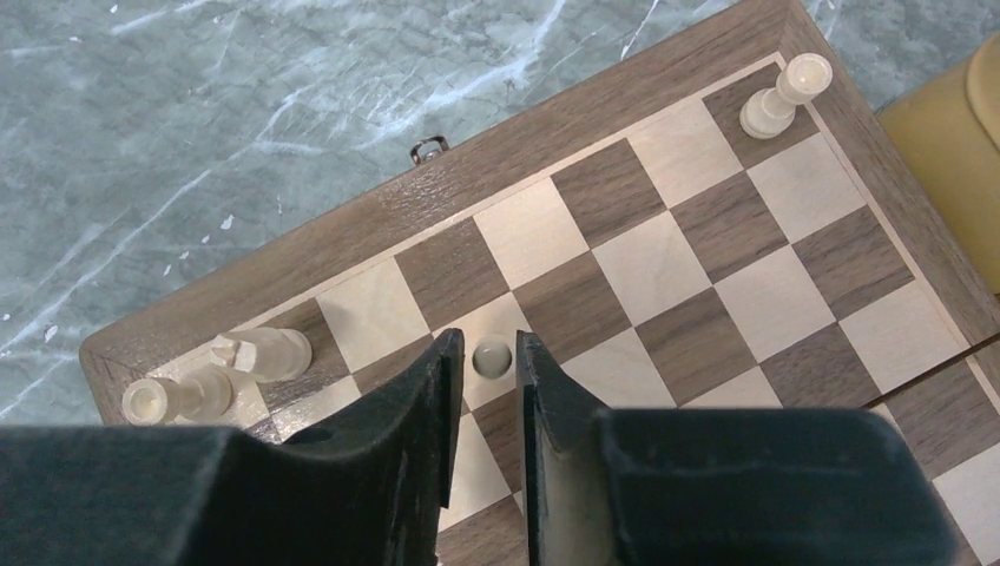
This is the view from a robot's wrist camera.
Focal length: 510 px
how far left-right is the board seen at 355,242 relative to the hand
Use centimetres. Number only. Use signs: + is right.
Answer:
-4.8
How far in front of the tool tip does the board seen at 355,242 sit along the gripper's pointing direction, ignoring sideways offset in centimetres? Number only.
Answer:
4.4
